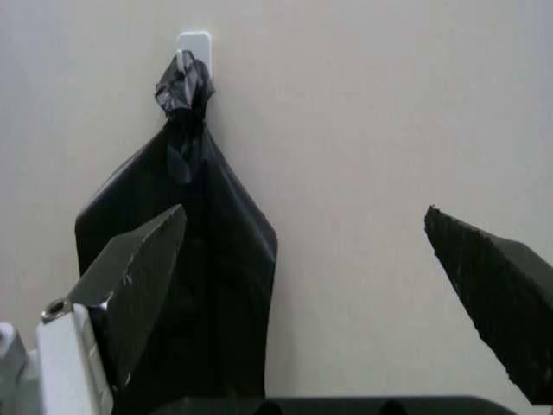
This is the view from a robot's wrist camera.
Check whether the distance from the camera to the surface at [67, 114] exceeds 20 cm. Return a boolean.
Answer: true
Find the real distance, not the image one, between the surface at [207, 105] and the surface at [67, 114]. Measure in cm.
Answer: 24.2 cm
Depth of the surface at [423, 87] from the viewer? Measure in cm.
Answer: 30.5 cm
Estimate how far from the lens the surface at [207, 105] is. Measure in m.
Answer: 0.374 m
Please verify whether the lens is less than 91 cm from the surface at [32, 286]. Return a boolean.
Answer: true
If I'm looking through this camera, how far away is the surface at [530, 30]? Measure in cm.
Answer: 27.5 cm
